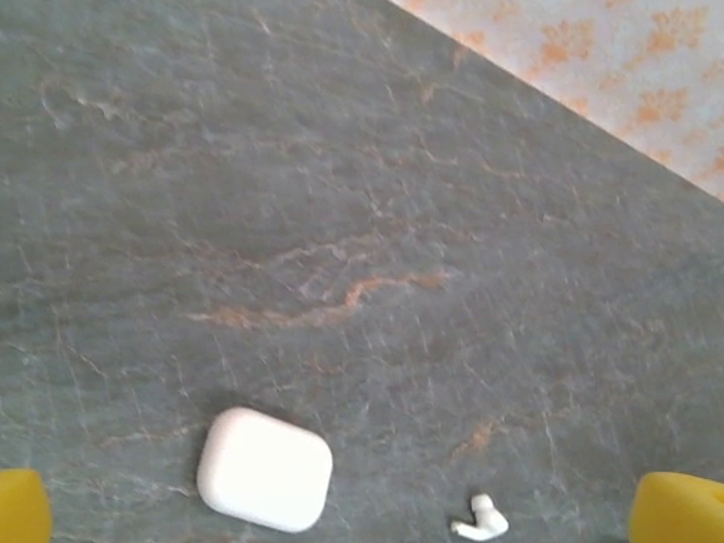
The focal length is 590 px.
Query: Determine the distance from pixel (294, 116) to pixel (169, 398).
A: 195 mm B: 333 mm C: 568 mm D: 114 mm
Result: A: 195 mm
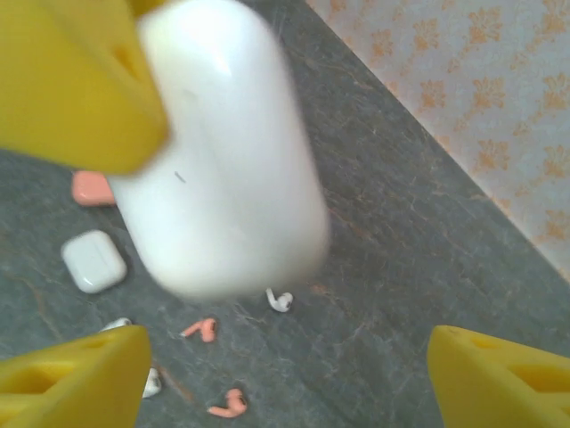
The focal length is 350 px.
Query: Determine the distance from pixel (4, 256) to pixel (464, 327).
A: 500 mm B: 160 mm C: 90 mm D: 282 mm
Result: A: 500 mm
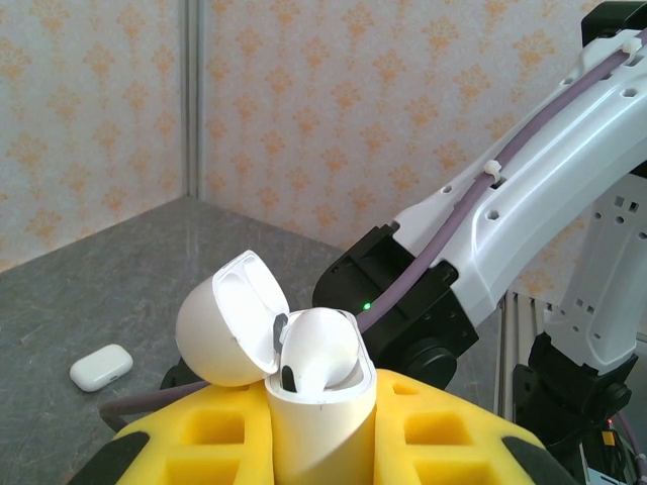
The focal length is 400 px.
Query: Determine the distance from pixel (247, 364) to pixel (20, 159).
A: 473 mm B: 1026 mm C: 1512 mm D: 697 mm
Result: D: 697 mm
